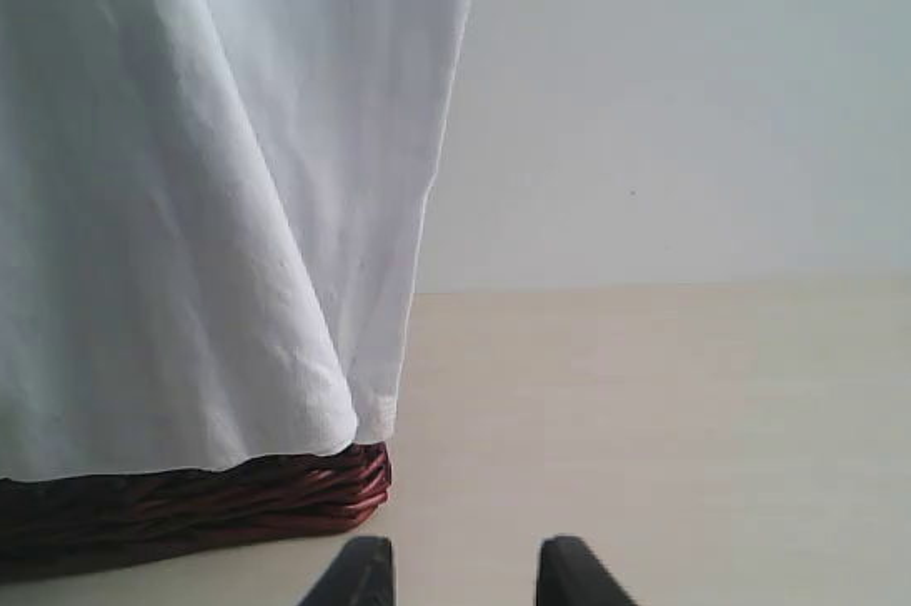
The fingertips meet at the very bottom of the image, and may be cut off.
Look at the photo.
To bring the tool in line with the dark wicker basket at (0, 531), nudge it left.
The remaining forward travel before the fingers are even with the dark wicker basket at (0, 531) is 25 cm.
